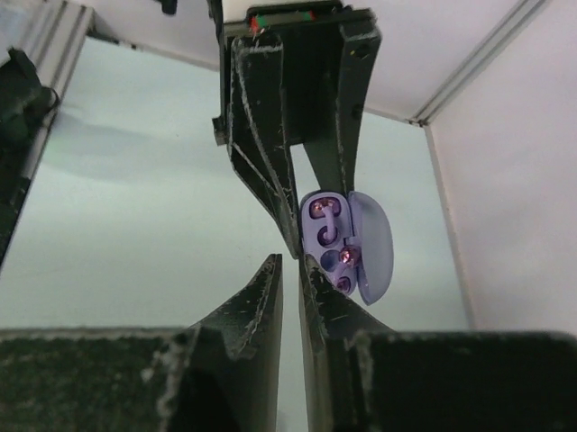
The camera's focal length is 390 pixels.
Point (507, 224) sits 0.660 metres from the camera.
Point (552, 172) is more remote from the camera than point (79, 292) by 0.116 metres.
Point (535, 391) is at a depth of 0.031 metres.
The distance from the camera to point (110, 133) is 0.599 metres.
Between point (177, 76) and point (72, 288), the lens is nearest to point (72, 288).
